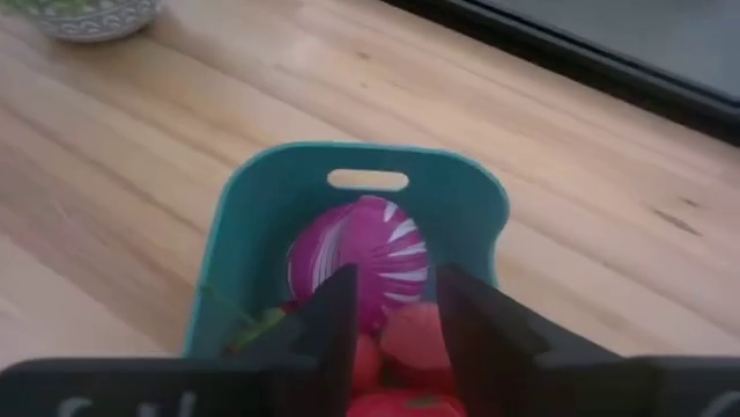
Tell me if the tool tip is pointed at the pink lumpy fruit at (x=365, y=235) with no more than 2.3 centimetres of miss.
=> yes
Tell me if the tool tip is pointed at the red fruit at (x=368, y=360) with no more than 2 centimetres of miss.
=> no
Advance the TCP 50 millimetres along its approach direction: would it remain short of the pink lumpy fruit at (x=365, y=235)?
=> no
